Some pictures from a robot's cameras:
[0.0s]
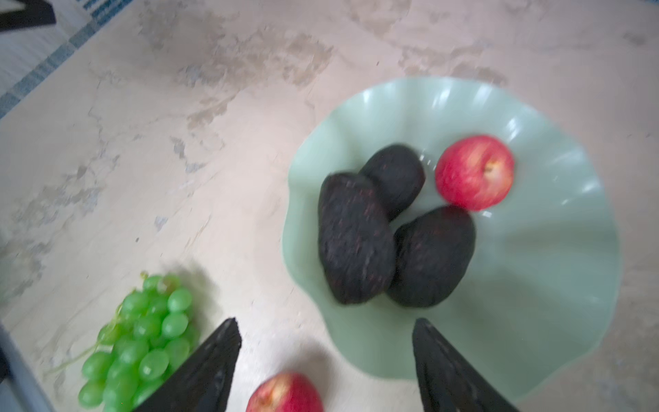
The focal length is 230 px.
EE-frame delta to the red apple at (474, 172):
116 millimeters to the right / 27 millimeters up / 105 millimeters forward
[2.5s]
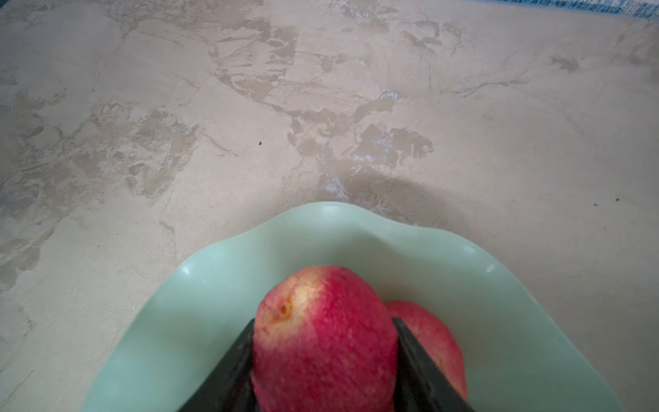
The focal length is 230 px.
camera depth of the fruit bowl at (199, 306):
123 millimeters
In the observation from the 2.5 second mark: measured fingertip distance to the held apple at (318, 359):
31 millimeters
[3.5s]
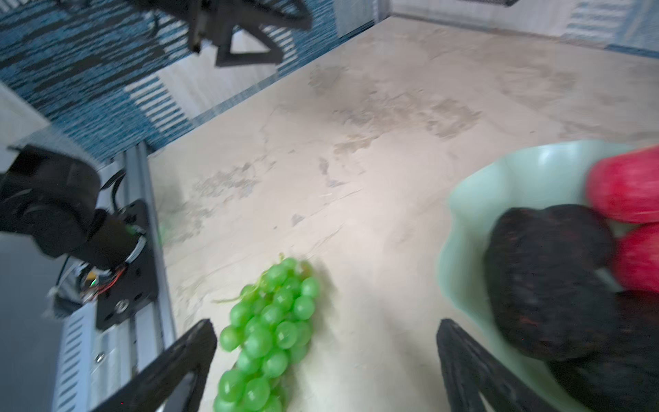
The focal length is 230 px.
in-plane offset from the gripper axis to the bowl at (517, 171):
177 millimeters to the right / 16 millimeters up
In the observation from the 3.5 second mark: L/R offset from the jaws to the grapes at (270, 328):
42 millimeters to the left
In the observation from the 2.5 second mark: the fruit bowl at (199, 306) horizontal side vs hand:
left
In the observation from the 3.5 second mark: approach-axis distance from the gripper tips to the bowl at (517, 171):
137 millimeters
